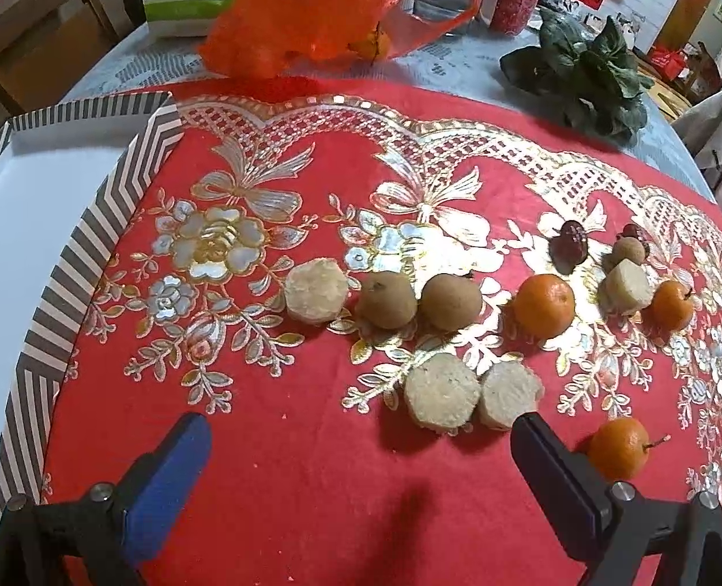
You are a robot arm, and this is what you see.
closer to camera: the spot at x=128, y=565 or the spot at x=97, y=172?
the spot at x=128, y=565

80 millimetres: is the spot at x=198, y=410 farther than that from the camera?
yep

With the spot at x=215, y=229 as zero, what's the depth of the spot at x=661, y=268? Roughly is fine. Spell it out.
twenty-seven millimetres

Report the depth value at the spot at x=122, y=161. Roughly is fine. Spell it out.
one hundred forty-nine millimetres

